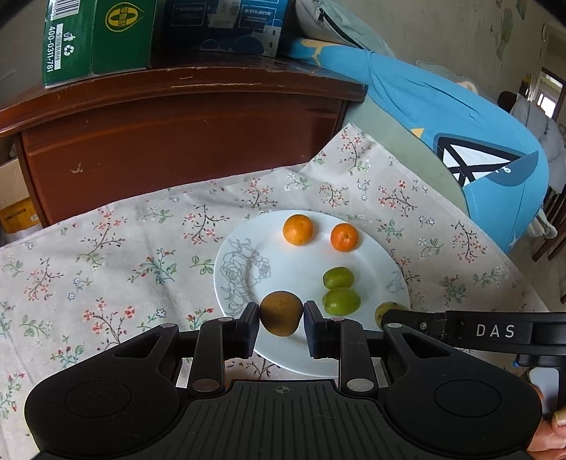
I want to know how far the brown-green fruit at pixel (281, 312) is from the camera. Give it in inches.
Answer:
The depth is 5.8 inches.
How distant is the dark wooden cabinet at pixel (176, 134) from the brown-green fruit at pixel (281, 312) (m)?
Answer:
Roughly 0.236 meters in a straight line.
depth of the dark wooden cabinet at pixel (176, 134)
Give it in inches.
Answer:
It's about 10.4 inches away.
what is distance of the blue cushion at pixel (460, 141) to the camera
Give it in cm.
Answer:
Somewhere near 25.2 centimeters.
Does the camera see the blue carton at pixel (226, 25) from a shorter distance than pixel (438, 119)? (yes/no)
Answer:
no
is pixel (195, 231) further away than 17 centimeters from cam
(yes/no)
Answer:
yes
